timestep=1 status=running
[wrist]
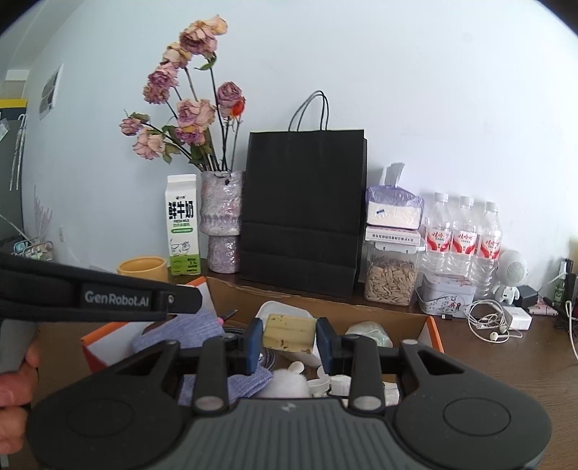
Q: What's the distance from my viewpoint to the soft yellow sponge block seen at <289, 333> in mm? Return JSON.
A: {"answer_mm": 134}
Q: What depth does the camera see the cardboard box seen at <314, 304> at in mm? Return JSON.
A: {"answer_mm": 345}
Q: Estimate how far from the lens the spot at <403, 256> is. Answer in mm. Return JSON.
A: {"answer_mm": 468}
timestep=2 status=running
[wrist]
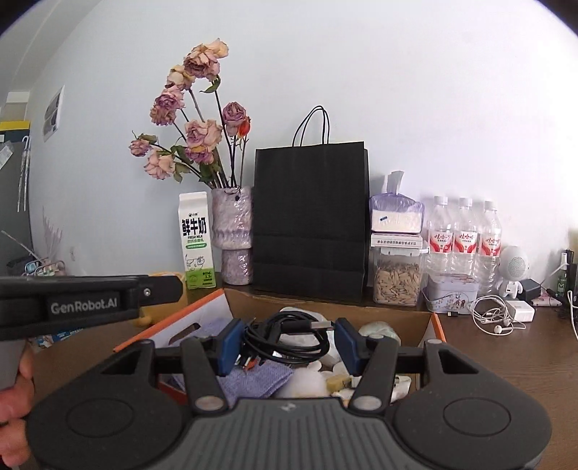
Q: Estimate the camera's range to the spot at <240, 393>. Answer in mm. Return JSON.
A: {"answer_mm": 218}
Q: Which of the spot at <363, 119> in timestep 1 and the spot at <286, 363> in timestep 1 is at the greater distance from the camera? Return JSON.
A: {"answer": "spot at <363, 119> in timestep 1"}
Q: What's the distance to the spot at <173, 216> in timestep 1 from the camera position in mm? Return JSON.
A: {"answer_mm": 564}
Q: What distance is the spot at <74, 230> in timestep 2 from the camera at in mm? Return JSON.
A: {"answer_mm": 1181}
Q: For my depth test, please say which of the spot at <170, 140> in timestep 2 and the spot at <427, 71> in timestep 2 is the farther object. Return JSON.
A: {"answer": "spot at <170, 140> in timestep 2"}
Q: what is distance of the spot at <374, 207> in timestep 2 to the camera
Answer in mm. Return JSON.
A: {"answer_mm": 477}
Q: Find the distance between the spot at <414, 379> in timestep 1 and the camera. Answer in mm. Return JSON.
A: {"answer_mm": 66}
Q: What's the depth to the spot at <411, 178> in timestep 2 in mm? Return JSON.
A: {"answer_mm": 558}
